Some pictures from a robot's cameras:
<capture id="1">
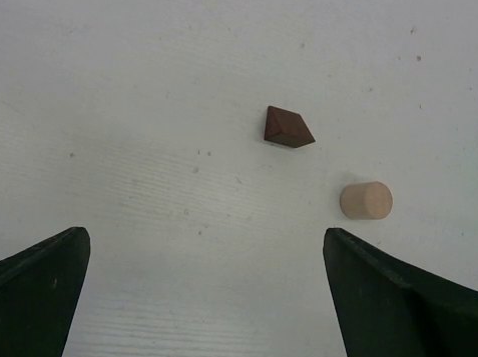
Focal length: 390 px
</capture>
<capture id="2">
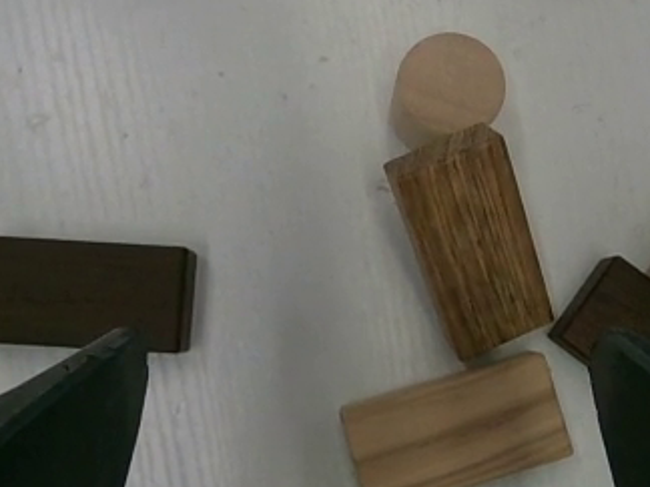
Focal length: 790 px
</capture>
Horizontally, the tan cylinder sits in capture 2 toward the right.
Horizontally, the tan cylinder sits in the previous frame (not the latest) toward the right.
